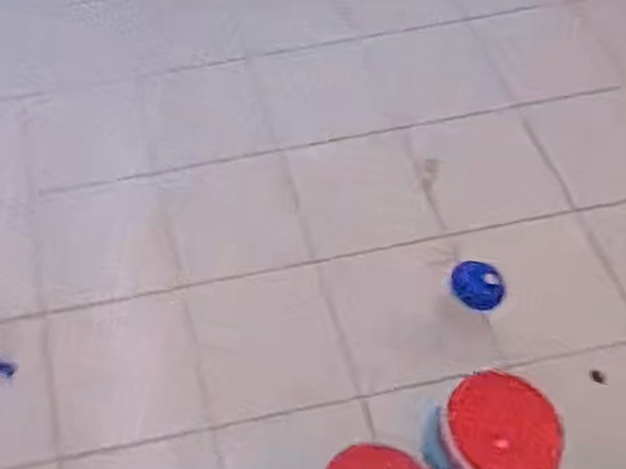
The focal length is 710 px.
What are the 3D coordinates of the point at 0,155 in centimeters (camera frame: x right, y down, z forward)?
(-77.1, -19.4, 163.1)

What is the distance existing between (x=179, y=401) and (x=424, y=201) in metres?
0.788

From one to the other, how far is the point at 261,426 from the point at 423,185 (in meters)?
0.762

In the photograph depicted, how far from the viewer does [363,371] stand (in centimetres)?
158.2

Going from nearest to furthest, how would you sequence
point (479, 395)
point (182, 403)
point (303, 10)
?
point (479, 395) → point (182, 403) → point (303, 10)

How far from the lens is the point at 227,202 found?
5.643ft

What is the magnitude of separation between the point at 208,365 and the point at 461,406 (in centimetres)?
54.3

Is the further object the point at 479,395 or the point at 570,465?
the point at 570,465

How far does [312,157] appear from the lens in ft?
5.738

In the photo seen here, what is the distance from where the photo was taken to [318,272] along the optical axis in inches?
64.63

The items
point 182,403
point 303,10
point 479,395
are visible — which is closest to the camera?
point 479,395

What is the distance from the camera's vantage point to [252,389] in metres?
1.595

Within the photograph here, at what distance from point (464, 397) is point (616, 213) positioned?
660 millimetres

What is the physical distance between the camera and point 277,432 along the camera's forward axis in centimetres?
154.1

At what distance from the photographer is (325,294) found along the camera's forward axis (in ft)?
5.348

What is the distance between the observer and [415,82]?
1981mm

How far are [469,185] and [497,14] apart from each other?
1.506 ft

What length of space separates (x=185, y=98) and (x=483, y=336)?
34.45 inches

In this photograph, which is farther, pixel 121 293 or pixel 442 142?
pixel 442 142

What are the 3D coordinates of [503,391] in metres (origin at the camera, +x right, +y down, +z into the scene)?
(0.333, 0.283, 1.420)

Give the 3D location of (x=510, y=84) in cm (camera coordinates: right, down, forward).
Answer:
(50.3, -40.3, 199.9)

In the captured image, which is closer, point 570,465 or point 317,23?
point 570,465

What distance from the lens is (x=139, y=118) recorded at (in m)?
1.721
